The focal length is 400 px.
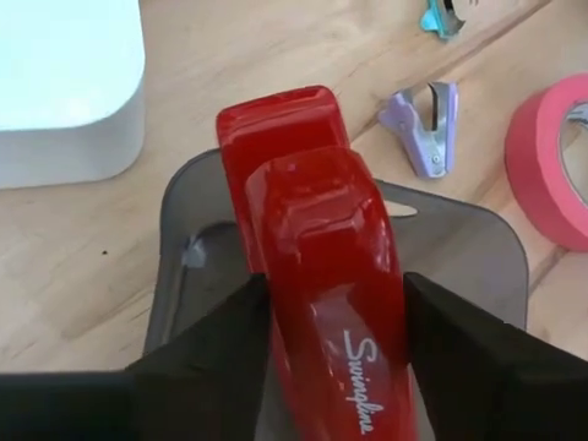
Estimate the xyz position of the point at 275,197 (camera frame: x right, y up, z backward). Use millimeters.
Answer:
(-4, 5, -91)

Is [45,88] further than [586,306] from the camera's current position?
No

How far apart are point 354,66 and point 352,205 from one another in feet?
0.597

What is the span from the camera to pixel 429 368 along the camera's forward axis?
86 mm

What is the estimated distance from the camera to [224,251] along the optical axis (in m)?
0.200

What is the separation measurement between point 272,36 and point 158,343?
17.9 cm

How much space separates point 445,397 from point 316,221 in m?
0.045

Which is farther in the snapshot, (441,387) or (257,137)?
(257,137)

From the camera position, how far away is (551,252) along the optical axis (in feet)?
0.845

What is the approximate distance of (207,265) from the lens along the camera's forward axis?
19.7 centimetres

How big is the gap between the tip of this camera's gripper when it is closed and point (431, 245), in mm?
140

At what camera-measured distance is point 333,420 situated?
0.321 ft

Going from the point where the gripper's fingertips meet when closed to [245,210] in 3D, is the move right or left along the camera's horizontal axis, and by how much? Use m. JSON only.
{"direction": "left", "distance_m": 0.027}

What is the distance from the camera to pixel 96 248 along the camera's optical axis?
0.620 feet

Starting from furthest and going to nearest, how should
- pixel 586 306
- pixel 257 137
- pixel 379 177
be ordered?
pixel 586 306 > pixel 379 177 > pixel 257 137

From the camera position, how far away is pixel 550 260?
0.841 ft

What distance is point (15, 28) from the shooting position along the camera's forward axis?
0.122 m

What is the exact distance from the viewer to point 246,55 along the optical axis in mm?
226

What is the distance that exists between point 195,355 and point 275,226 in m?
0.036

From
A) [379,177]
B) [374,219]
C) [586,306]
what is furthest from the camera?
[586,306]

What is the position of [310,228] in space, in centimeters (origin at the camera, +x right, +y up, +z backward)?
(0.4, -0.2, -8.7)

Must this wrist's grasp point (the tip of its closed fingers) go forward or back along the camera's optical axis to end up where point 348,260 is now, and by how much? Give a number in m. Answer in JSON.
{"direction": "back", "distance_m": 0.021}

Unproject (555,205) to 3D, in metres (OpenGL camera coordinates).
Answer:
(0.159, 0.009, -0.236)

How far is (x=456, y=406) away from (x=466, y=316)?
0.057 ft

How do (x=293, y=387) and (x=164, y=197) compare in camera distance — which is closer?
(x=293, y=387)

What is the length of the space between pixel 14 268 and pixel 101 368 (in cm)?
5.9

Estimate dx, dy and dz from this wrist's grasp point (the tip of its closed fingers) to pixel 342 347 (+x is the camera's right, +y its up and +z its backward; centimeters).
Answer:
(-0.2, -1.0, 1.6)
